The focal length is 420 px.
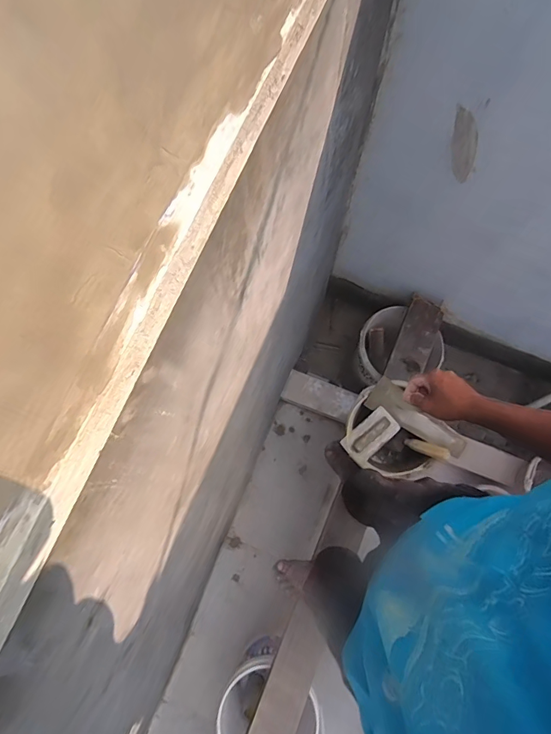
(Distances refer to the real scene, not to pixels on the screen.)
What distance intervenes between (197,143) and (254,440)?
1.453 metres

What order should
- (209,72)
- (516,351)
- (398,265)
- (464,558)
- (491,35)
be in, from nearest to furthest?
1. (209,72)
2. (464,558)
3. (491,35)
4. (398,265)
5. (516,351)

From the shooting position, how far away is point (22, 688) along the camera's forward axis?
0.318 meters

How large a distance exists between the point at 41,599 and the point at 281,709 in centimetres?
121.5

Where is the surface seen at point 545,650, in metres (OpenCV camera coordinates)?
(0.120, 0.126, 0.185)

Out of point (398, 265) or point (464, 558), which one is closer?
point (464, 558)

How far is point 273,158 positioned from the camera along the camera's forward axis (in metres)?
0.396

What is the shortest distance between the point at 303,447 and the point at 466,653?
1454 millimetres

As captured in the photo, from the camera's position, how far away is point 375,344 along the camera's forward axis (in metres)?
1.583

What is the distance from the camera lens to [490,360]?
1.685m

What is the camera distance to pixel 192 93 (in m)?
0.259

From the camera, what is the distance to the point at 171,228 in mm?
236

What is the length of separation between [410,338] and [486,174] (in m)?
0.535

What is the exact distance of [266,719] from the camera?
1176 millimetres

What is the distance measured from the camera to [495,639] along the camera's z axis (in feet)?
0.696

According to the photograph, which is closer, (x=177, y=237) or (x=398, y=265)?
(x=177, y=237)

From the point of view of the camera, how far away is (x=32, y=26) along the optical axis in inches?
10.66

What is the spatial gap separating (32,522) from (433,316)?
1.337m

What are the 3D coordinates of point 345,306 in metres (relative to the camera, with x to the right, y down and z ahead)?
(0.286, -0.247, 1.674)

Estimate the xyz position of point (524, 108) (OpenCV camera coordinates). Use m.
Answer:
(0.462, -0.481, 0.744)

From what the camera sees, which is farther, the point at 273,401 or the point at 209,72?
the point at 273,401

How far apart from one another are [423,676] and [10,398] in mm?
267

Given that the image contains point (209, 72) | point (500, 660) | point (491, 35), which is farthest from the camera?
point (491, 35)
